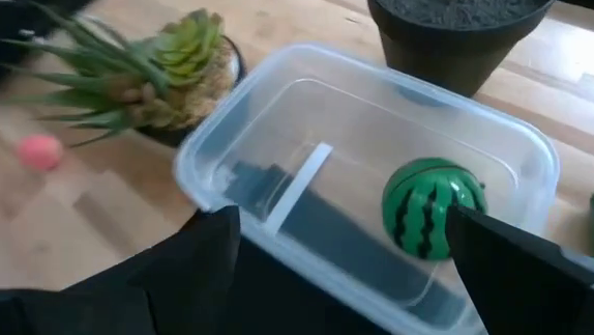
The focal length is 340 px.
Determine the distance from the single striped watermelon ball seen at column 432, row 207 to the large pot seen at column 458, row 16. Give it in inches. 4.9
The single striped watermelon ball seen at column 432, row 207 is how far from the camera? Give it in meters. 0.176
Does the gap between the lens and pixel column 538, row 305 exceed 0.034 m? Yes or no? yes
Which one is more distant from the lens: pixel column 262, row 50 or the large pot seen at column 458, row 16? pixel column 262, row 50
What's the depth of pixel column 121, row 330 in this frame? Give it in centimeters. 5.4
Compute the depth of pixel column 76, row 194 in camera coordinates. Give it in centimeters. 31.2
